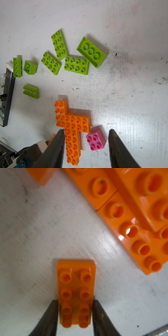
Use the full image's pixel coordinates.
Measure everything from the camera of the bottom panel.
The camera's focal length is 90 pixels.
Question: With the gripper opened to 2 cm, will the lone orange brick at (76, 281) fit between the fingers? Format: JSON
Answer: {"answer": false}

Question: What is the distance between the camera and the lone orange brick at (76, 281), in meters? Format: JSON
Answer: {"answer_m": 0.078}

